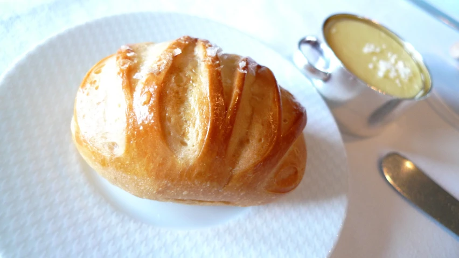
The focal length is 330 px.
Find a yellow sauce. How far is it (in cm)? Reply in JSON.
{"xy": [374, 57], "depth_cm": 17.8}
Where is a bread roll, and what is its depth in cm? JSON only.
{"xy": [189, 125], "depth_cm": 12.4}
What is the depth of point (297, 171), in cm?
13.9
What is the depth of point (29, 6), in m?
0.184
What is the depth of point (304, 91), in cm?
17.7
